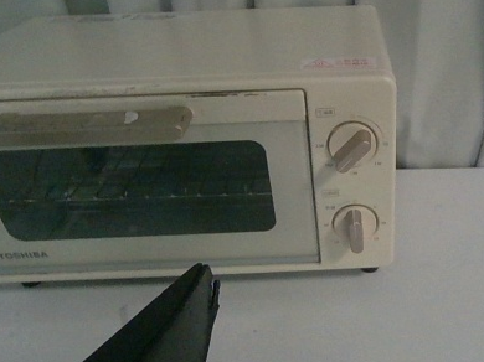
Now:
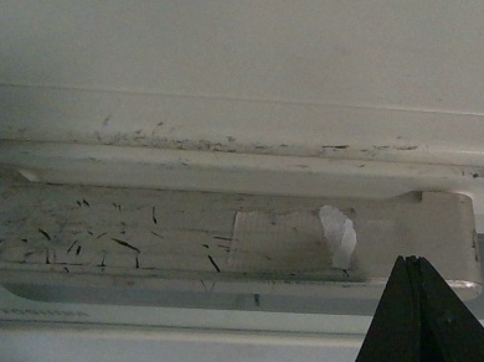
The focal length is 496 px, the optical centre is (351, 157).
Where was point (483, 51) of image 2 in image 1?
[192, 56]
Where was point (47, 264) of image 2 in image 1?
[27, 120]
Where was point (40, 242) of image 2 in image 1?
[26, 117]
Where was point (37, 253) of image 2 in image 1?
[24, 119]
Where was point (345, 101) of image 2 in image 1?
[135, 69]
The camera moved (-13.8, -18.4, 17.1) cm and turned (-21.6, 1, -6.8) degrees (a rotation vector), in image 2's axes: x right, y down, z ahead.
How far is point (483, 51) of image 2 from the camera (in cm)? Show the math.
Match in image 1: (192, 56)
Lens distortion: small
With the camera's turn undone = (192, 56) rotated by (21.6, -1, 6.8) degrees = (181, -192)
Shift in x = 181 − 483 = -302 px
Pixels from centre = 181 − 351 = -170 px
Depth = (focal length × move right − pixels from centre × move ahead) / shift = (496 × (-13.8) − (-170) × 17.1) / (-302) = (-6844.8 − (-2907)) / (-302) = -3937.8 / (-302) = 13.0 cm
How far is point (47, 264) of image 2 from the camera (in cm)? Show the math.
Match in image 1: (27, 120)
Lens distortion: small
With the camera's turn undone = (27, 120) rotated by (21.6, -1, 6.8) degrees = (-8, -132)
Shift in y = -132 − 264 = -396 px
Pixels from centre = -132 − 157 = -289 px
Depth = (focal length × move down − pixels from centre × move ahead) / shift = (496 × (-18.4) − (-289) × 17.1) / (-396) = (-9126.4 − (-4941.9)) / (-396) = -4184.5 / (-396) = 10.6 cm
